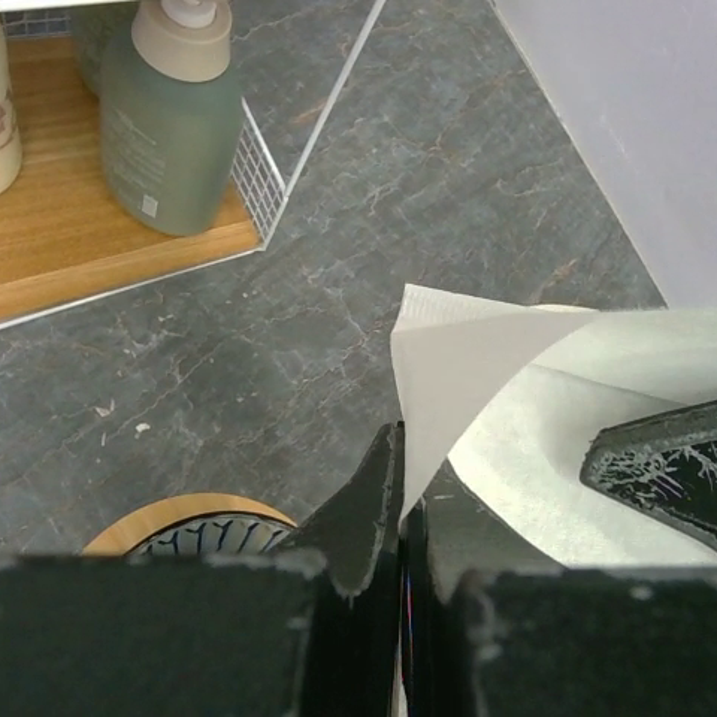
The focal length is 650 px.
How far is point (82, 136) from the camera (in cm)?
43.7
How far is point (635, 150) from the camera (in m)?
0.676
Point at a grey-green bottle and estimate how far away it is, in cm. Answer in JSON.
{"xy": [169, 82], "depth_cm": 32.2}
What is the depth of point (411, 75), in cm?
60.7
